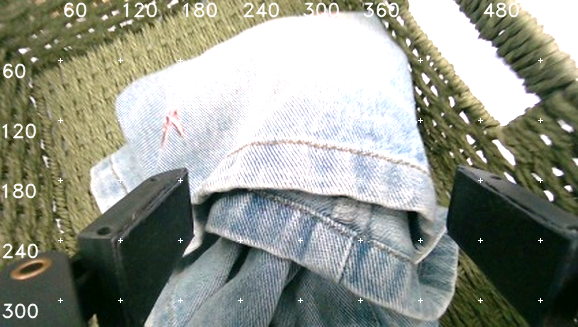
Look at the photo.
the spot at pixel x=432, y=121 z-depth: 20.3 cm
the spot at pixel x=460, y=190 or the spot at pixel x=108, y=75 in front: the spot at pixel x=460, y=190
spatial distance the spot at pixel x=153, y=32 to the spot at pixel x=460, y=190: 28.5 cm
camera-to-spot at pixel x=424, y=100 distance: 20.4 cm
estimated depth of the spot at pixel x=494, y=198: 7.6 cm
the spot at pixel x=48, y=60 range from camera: 27.0 cm
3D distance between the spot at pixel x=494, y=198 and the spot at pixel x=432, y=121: 14.0 cm
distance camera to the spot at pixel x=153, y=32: 27.2 cm
